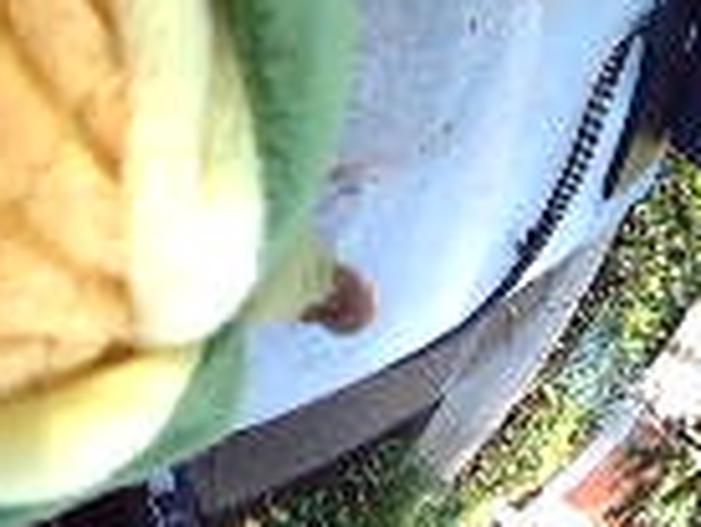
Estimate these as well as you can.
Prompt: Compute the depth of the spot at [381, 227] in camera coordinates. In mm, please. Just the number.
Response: 143

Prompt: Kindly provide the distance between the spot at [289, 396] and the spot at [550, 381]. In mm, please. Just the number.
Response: 5144

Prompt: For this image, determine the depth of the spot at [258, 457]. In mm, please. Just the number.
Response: 1353

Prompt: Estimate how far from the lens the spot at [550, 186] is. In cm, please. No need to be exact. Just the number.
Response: 24

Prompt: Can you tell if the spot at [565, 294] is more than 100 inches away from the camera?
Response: yes

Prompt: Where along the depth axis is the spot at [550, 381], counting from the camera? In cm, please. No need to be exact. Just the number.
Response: 449

